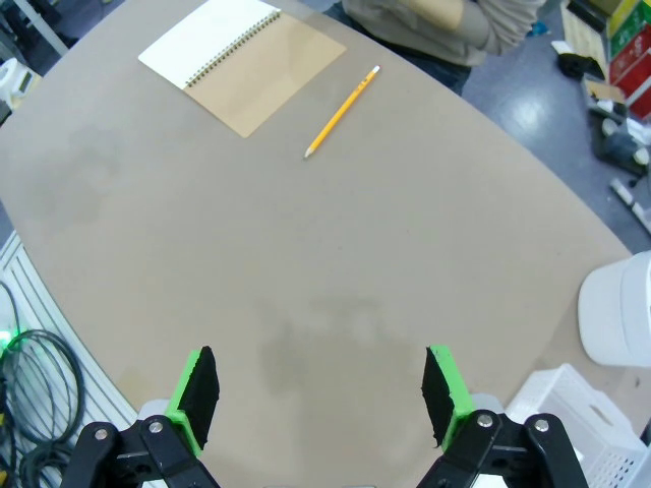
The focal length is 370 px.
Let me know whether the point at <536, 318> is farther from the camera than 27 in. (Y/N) N
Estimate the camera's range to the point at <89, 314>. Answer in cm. 41.9 cm
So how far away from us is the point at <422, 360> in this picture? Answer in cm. 39.6 cm
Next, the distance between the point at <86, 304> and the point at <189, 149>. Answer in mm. 252 mm
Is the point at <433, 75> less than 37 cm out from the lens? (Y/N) N
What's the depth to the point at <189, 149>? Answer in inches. 18.3 in
